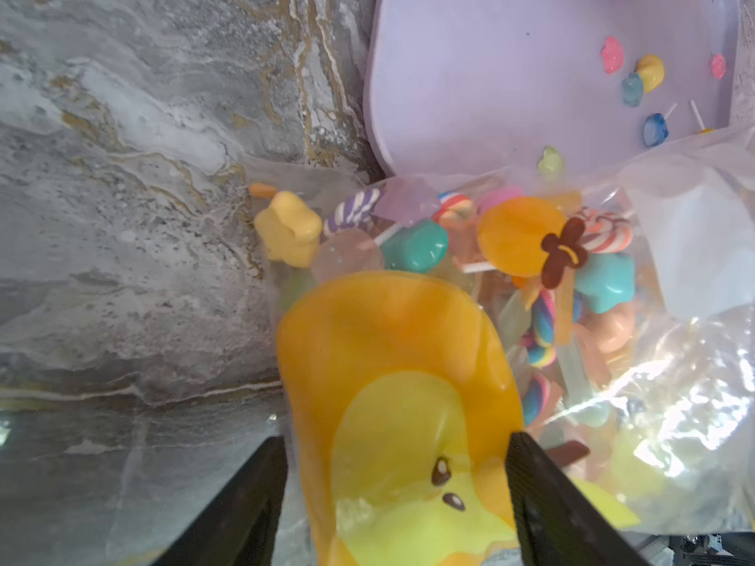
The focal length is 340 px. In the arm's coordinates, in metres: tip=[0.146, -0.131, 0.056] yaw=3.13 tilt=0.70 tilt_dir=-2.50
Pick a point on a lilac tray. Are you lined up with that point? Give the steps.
Lilac tray: pixel (489, 82)
Where the gripper would land, going straight down: (398, 448)
Offset right in the picture ≈ 0.084 m
Offset up in the picture ≈ 0.127 m
Picture right, in the arm's axes = (cos(yaw), sin(yaw)) = (cos(3.13), sin(3.13)) = (-1.000, 0.012)
Picture up, in the arm's axes = (-sin(yaw), cos(yaw)) = (-0.012, -1.000)
Move = offset right · picture right + offset up · picture up = 0.084 · (-1.000, 0.012) + 0.127 · (-0.012, -1.000) = (-0.086, -0.126) m
New position = tip + move = (0.146, -0.131) + (-0.086, -0.126) = (0.060, -0.257) m
Length of the move = √((-0.086)² + (-0.126)²) = 0.153 m
Lined up (within 0.02 m)? 0.153 ≥ 0.02, so no
